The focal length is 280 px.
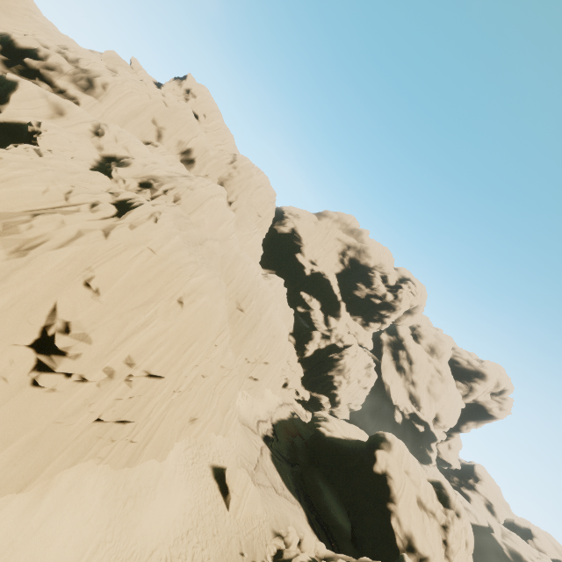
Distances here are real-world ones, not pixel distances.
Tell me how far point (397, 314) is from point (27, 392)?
62520 mm

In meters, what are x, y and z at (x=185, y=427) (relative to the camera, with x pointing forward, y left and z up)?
(22.41, 7.60, -11.66)

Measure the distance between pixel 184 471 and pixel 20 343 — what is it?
1451cm

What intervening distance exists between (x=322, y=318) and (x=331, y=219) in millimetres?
27658

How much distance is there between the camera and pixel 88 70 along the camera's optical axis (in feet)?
99.0

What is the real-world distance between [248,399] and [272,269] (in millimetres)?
30959

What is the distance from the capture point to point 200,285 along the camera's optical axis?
51.6ft

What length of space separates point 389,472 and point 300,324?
34.8 m

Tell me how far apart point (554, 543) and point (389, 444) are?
8437cm

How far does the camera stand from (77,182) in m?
16.5

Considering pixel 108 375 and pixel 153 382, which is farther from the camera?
pixel 153 382

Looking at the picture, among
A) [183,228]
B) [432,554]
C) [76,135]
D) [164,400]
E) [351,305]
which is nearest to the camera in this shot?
[164,400]

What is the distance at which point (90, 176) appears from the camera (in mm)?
18172

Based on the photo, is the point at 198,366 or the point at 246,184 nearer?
the point at 198,366

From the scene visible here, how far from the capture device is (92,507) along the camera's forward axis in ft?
41.5

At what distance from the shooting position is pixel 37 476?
10.5 meters

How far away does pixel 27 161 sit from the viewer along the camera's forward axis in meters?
14.4

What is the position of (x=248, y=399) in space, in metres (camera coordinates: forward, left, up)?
(37.69, 4.42, -15.96)

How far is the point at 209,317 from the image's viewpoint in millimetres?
15648

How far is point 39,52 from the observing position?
1180 inches

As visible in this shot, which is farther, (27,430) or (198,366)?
(198,366)

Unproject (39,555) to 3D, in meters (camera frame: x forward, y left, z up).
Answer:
(10.03, 8.60, -9.80)

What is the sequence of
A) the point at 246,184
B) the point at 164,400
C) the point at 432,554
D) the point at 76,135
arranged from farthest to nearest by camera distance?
the point at 246,184, the point at 432,554, the point at 76,135, the point at 164,400
